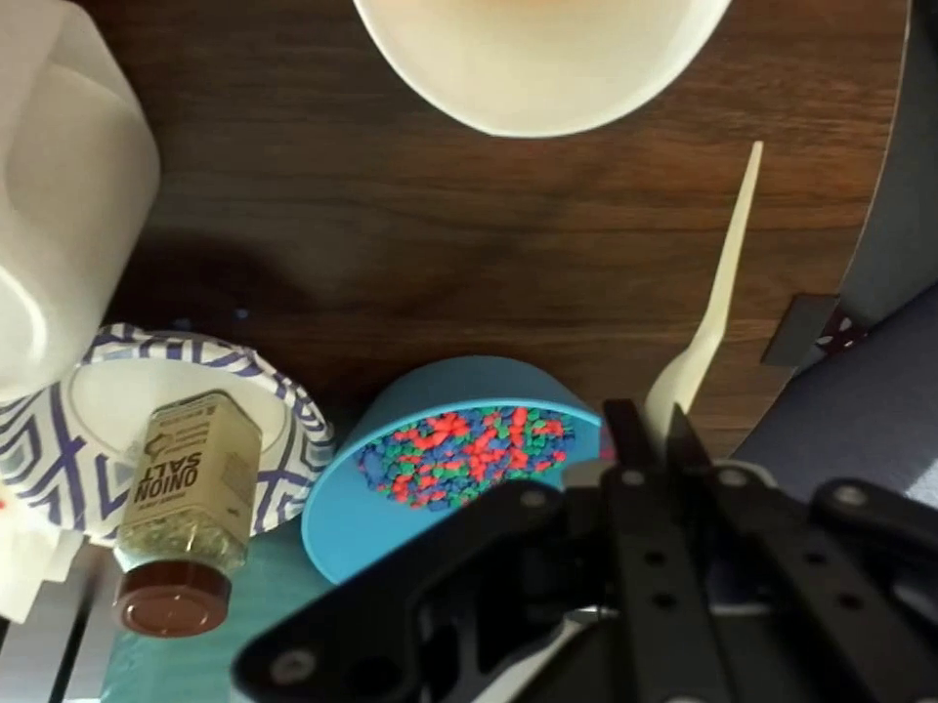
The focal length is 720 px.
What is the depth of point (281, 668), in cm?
8.3
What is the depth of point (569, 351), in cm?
39.5
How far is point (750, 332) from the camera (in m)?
0.401
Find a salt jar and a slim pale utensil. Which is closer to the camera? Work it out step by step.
Salt jar: pixel (184, 533), depth ≈ 31.1 cm
Slim pale utensil: pixel (674, 389), depth ≈ 16.6 cm
Depths: 16.6 < 31.1
Closer to the camera: slim pale utensil
